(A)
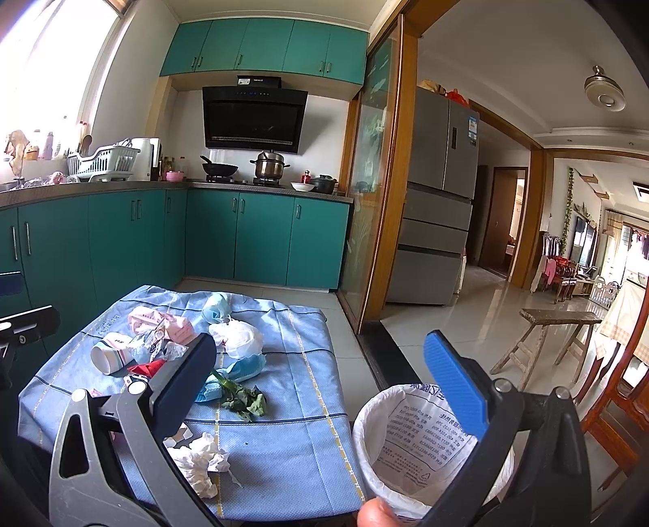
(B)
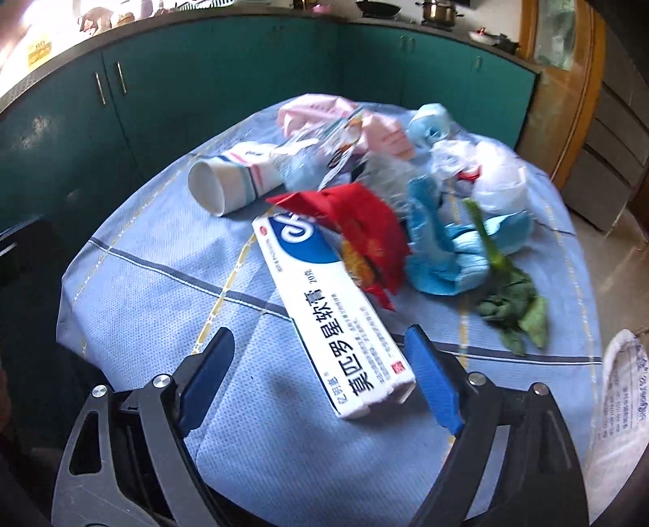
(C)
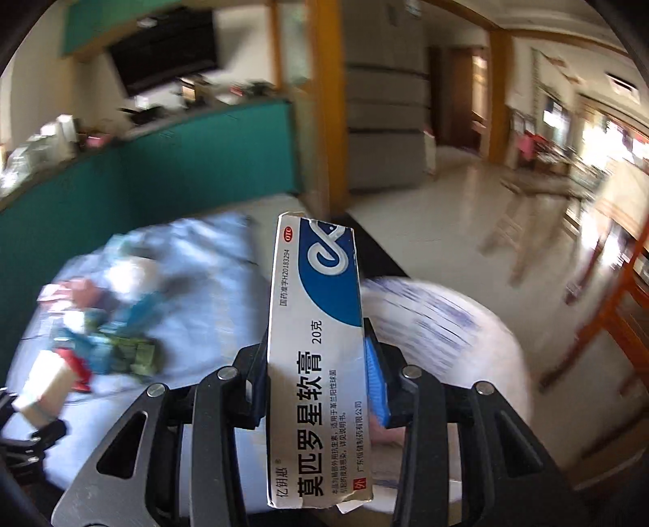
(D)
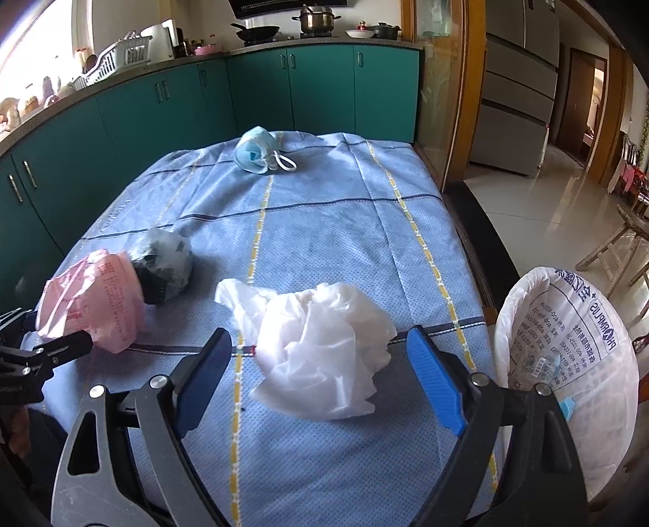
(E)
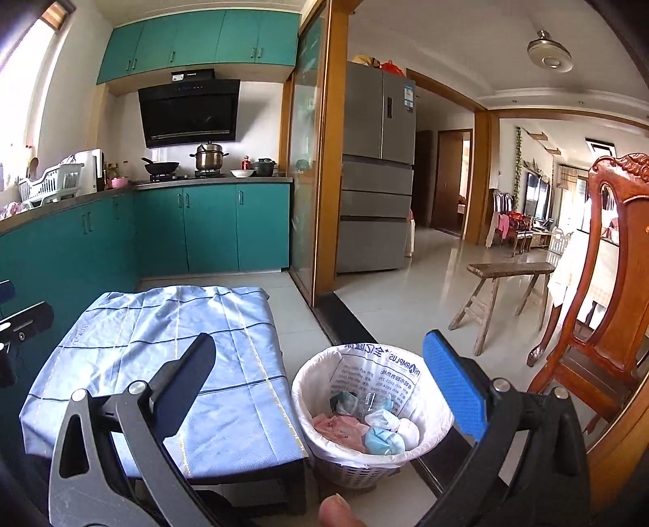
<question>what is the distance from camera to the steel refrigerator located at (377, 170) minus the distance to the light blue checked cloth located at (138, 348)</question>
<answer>The steel refrigerator located at (377, 170) is 1.51 m farther back.</answer>
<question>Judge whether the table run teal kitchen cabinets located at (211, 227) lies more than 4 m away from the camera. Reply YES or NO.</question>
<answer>NO</answer>
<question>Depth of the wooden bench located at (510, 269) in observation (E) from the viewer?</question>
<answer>Maybe 1.10 m.</answer>
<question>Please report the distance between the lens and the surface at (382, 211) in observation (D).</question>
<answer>Estimated at 0.26 m.</answer>
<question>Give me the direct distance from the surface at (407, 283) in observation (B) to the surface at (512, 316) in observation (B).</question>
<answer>approx 0.08 m</answer>
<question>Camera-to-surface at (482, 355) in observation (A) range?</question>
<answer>Somewhere near 1.32 m.</answer>
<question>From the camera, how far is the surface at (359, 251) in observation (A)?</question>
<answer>Maybe 1.65 m.</answer>
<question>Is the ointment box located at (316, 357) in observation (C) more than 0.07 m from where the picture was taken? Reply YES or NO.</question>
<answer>YES</answer>
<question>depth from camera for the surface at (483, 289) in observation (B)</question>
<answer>0.14 m from the camera.</answer>
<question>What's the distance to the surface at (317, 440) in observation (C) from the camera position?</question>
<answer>0.08 m.</answer>
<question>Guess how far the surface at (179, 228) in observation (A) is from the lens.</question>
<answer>Somewhere near 1.61 m.</answer>
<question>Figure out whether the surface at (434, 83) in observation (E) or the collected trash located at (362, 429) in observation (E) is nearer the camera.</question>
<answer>Going with the collected trash located at (362, 429) in observation (E).</answer>
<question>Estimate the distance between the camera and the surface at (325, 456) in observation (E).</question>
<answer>The depth is 0.27 m.</answer>
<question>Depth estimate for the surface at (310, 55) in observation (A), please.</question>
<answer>Its depth is about 1.55 m.</answer>
